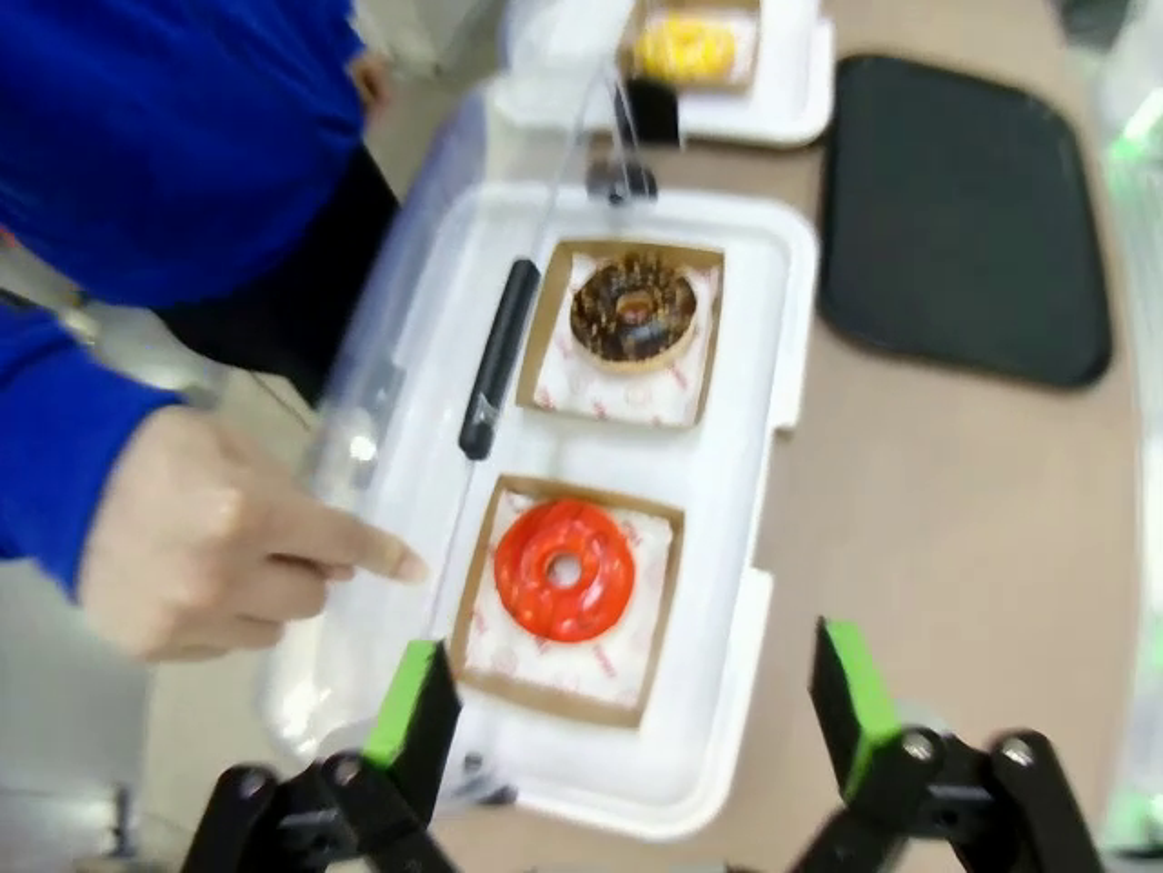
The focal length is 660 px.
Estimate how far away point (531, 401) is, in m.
0.474
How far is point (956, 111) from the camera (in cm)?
50.1
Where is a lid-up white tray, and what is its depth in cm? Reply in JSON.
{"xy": [785, 110], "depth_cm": 52.5}
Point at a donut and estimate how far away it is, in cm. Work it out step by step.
Pixel: (575, 610)
Opposite edges: (564, 499), (564, 642)
Span in pixels = 642 − 499 = 143 px
Actual span ≈ 9.1 cm
Depth = focal length × actual span / span in pixels = 660 × 9.1 / 143 = 42.0 cm
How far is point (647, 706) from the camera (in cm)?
39.9
